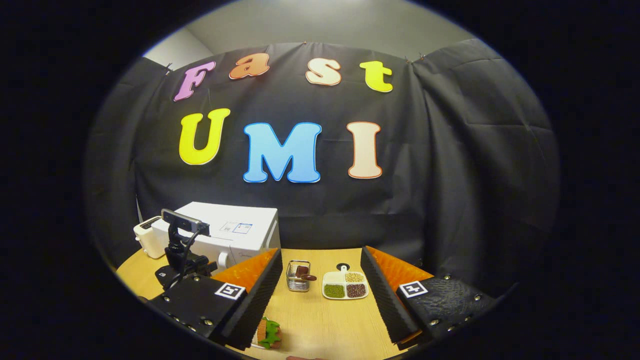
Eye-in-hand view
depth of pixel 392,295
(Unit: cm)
6.4
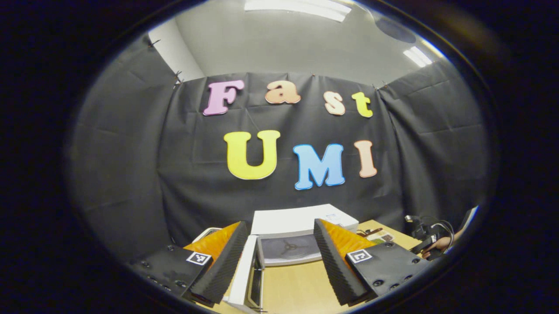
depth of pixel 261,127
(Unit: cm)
87.9
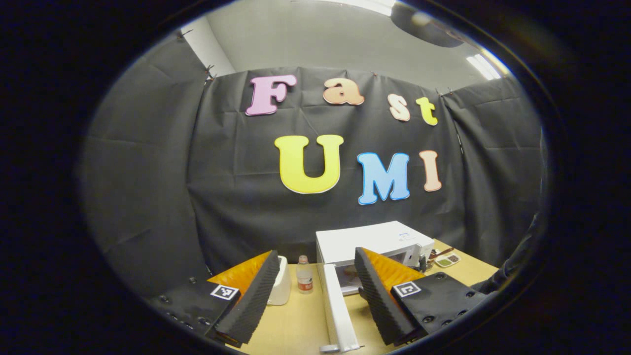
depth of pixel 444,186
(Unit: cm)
87.7
